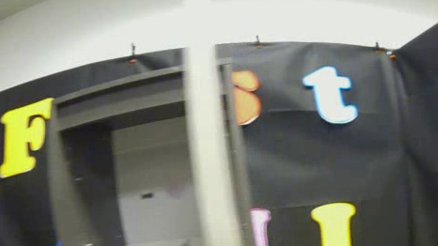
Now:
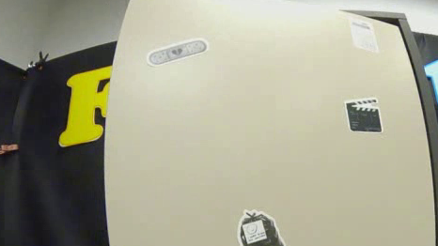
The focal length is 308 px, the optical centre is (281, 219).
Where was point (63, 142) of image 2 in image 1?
[2, 173]
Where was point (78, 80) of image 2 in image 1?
[11, 116]
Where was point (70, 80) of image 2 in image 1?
[4, 116]
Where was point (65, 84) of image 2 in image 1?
[0, 121]
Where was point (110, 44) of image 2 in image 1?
[38, 81]
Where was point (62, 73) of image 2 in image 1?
out of view
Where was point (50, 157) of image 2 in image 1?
out of view
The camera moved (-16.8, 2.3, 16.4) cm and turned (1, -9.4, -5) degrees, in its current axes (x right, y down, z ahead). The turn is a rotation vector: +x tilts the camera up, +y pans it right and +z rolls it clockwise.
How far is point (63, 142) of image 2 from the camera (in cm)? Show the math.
Same point in image 1: (2, 173)
Lens distortion: too large to triangulate
Depth ≈ 83.3 cm
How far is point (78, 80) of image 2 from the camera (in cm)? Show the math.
Same point in image 1: (11, 116)
Lens distortion: too large to triangulate
Depth ≈ 82.9 cm
